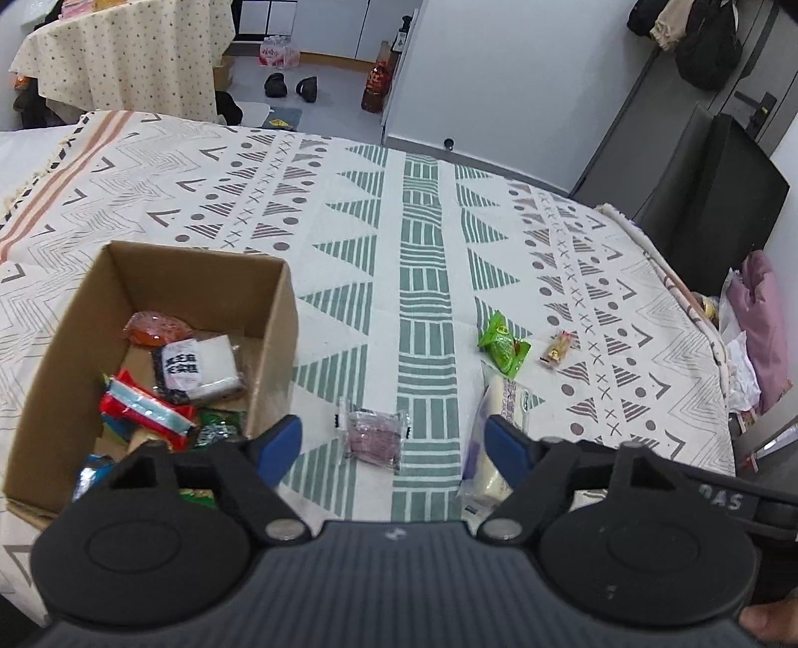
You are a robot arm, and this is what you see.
The small purple packet at pixel [374, 439] and the green packet at pixel [504, 346] differ in depth, and the closer of them is the small purple packet.
In this photo, of the brown cardboard box and the small brown candy, the one closer to the camera is the brown cardboard box.
The range from the camera to the bedspread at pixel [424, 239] is 448 millimetres.
The green packet at pixel [504, 346] is roughly 32 millimetres across.
